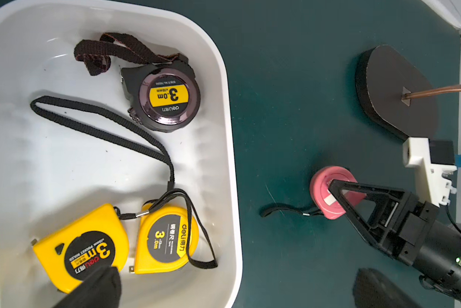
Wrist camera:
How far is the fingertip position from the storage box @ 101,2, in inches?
Estimated at 7.2 inches.
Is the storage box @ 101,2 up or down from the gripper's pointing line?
Move the gripper up.
